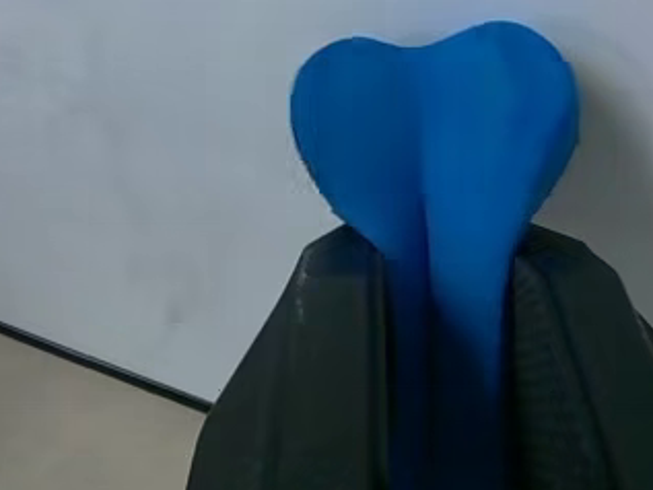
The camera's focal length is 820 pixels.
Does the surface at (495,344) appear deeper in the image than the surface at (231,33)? No.
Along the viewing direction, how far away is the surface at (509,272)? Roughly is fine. 3 inches.
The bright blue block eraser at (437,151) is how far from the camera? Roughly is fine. 3 inches.
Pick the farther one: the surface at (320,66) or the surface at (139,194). The surface at (139,194).
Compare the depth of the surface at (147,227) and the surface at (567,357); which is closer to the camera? The surface at (567,357).
